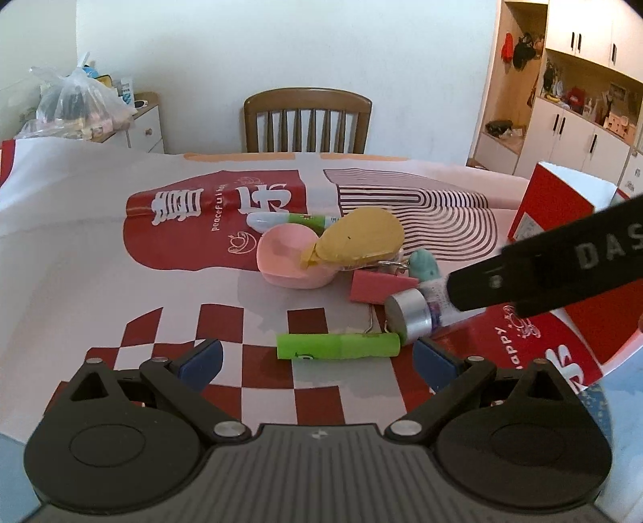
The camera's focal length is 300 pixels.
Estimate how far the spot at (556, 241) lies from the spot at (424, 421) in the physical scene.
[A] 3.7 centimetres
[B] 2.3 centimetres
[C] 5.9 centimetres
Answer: [C]
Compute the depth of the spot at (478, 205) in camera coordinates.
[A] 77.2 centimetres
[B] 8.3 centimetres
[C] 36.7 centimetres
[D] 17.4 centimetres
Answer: [C]
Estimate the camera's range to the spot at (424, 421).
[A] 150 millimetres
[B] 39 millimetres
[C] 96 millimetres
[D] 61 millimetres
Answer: [D]
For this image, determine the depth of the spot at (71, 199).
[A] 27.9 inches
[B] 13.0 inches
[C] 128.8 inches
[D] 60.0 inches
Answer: [B]
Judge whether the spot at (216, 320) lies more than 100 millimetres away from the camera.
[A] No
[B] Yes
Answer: [B]
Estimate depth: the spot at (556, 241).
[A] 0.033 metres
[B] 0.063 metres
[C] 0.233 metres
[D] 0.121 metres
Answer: [B]
